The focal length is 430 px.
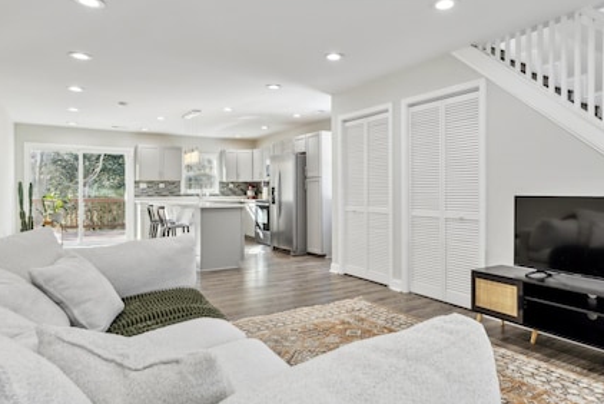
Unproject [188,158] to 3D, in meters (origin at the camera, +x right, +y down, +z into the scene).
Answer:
(-2.47, -0.96, 9.55)

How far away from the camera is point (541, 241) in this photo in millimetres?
3134

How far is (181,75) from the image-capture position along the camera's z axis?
16.3ft

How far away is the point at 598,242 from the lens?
2.76 m

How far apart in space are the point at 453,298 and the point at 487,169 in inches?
52.3

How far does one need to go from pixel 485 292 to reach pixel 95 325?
2.74m

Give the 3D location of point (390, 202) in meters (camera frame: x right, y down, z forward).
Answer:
(1.04, 0.01, 4.93)

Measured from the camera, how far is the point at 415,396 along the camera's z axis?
70cm

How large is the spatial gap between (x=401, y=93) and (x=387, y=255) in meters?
1.89

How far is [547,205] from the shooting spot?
310 cm

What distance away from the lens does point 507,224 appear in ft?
11.8

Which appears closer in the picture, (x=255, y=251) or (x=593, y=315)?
(x=593, y=315)

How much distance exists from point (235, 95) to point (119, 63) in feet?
5.60

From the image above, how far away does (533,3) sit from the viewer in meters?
2.97

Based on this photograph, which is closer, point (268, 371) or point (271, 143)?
point (268, 371)

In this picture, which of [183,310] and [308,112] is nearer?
[183,310]

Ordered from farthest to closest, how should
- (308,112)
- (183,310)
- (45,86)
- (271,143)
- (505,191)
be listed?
(271,143) > (308,112) > (45,86) > (505,191) > (183,310)

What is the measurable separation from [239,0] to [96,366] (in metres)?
2.79

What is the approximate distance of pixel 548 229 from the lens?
3.09 m

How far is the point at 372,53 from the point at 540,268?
244 cm

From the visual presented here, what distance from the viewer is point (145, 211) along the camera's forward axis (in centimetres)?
900

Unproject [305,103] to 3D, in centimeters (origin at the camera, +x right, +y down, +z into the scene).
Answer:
(7, -150, 655)

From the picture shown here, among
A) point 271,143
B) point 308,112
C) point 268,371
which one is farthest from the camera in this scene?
point 271,143
